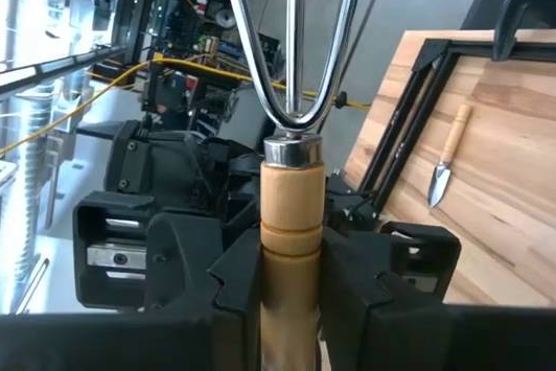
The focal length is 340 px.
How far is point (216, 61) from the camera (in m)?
4.387
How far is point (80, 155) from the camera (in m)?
5.818
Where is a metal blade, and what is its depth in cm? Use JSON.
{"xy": [442, 172], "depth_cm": 54.5}
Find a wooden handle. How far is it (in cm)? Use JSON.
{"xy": [461, 119], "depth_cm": 52.9}
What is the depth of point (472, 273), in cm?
46.5
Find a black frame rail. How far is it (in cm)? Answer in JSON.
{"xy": [440, 52], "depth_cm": 57.9}
